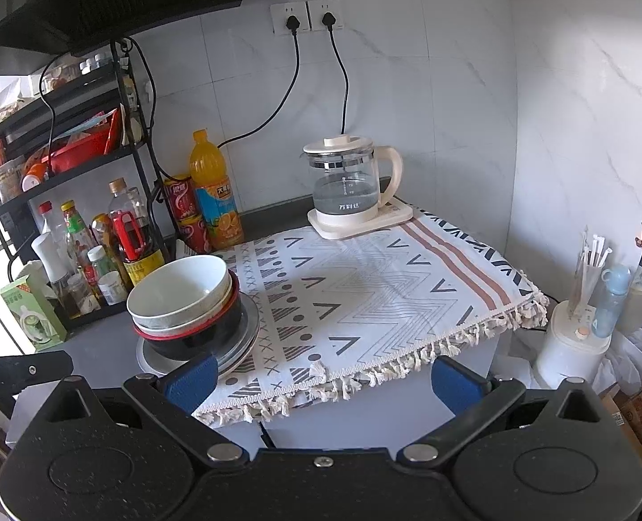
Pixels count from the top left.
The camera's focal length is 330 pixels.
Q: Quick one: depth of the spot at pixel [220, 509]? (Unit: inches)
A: Approximately 1.6 inches.
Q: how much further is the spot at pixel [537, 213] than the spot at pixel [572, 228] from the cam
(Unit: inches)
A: Approximately 5.8 inches.
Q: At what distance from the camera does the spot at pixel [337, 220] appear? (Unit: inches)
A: Approximately 28.9 inches.
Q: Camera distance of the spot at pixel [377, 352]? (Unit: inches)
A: Approximately 18.0 inches.
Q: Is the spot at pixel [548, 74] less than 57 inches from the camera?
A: Yes.
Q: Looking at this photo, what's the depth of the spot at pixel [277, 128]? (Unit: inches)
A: Approximately 30.7 inches.
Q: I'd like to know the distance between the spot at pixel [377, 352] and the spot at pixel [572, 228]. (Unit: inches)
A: Approximately 36.7 inches.
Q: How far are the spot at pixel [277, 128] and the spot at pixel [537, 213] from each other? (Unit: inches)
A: Approximately 38.0 inches.
